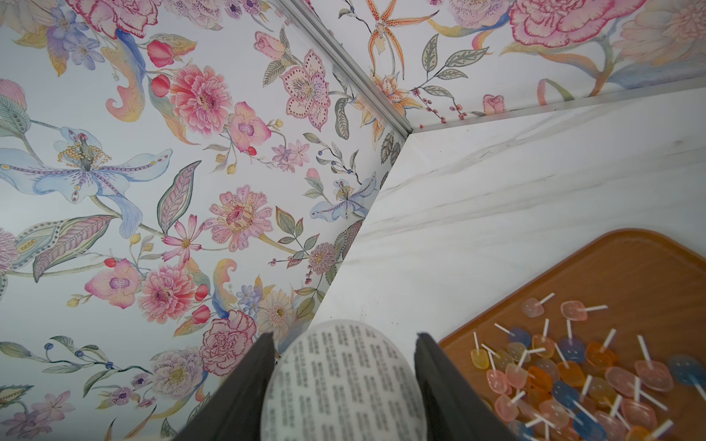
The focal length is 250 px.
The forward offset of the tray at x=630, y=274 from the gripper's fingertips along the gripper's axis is 0.153 m.
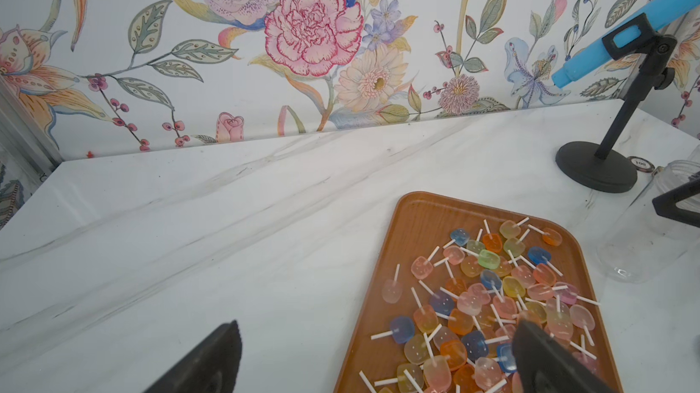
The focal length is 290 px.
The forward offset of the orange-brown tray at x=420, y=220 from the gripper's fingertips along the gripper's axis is 0.244 m.
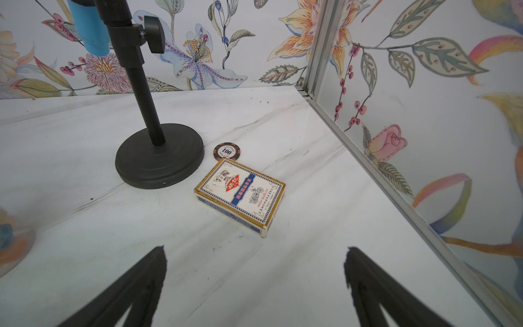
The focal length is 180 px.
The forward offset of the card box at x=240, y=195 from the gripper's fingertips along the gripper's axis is 0.098 m.
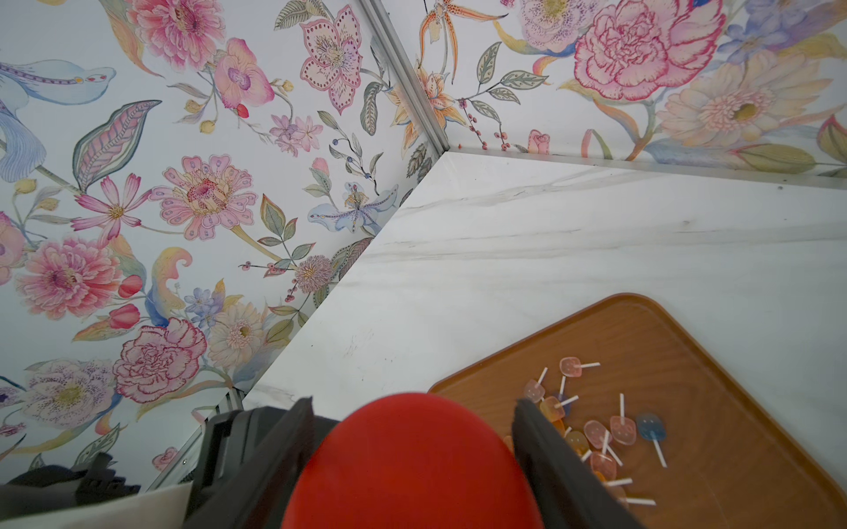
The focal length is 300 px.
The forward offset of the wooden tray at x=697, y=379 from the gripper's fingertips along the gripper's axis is 0.143 m.
